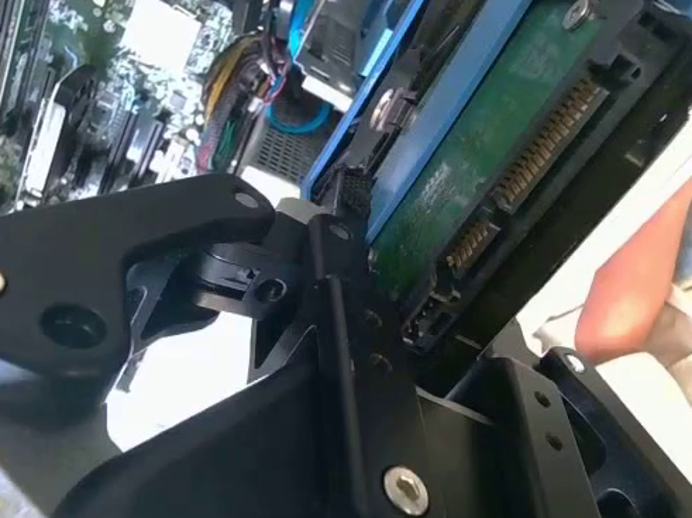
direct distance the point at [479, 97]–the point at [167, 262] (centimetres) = 7.0
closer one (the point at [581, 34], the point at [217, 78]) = point at [581, 34]
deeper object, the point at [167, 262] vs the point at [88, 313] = point at [167, 262]
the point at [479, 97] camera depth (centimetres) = 11.3
